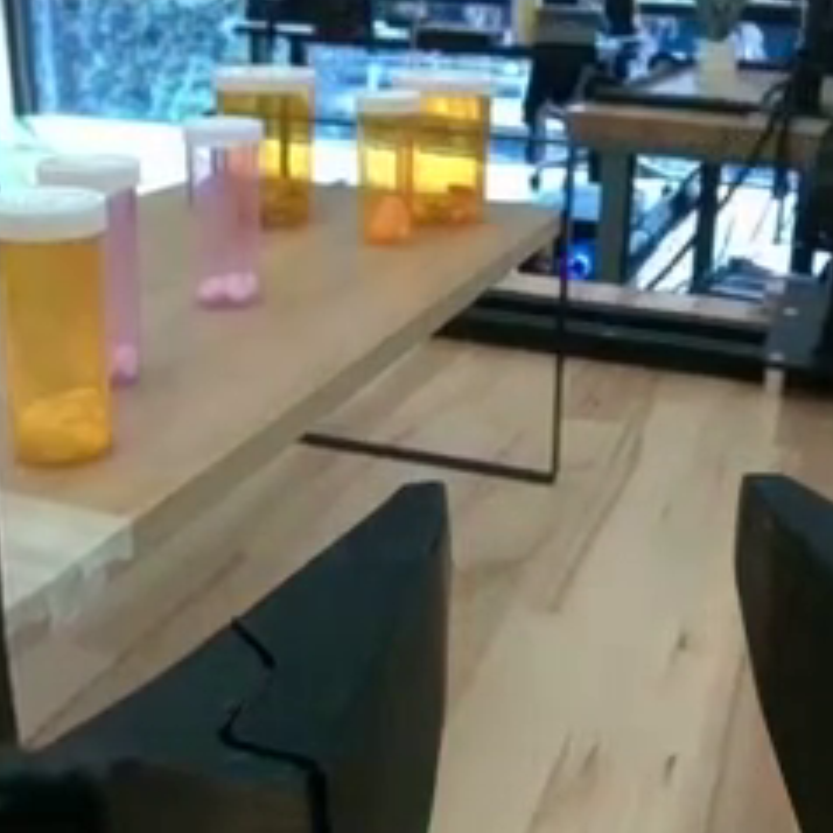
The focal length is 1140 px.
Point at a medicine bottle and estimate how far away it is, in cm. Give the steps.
Position in the image: (50, 323)
Opposite edges: (43, 186), (57, 466)
Span in the image = sqrt((57 - 43)^2 + (466 - 186)^2) = 280 px
Real span: about 6.4 cm
Distance from the camera = focal length * real span / span in the image = 1140 * 6.4 / 280 = 26.1 cm
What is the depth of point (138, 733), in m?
0.061
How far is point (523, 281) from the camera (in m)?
0.932
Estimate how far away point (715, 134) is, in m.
1.918
